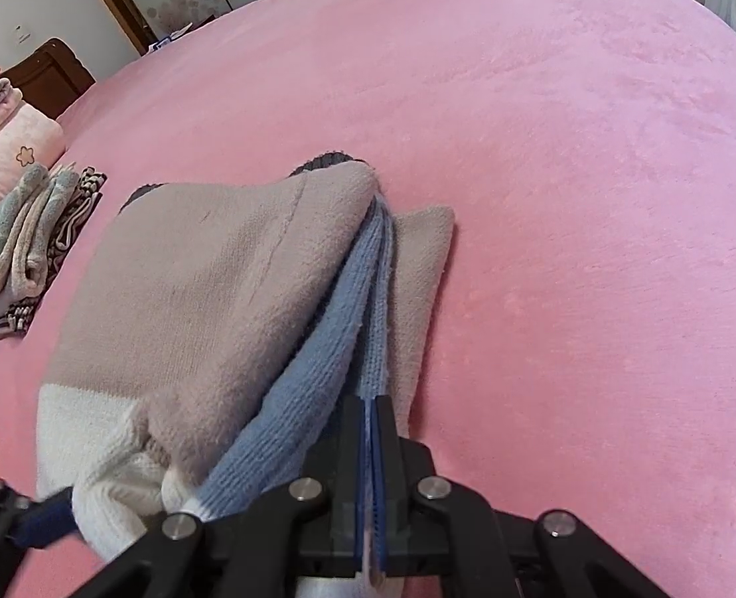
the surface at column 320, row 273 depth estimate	16 centimetres
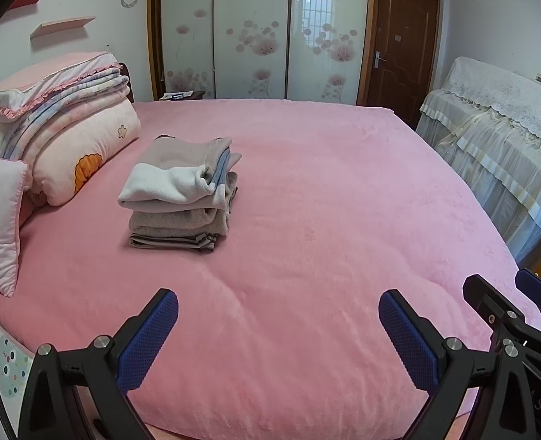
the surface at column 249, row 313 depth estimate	39 centimetres
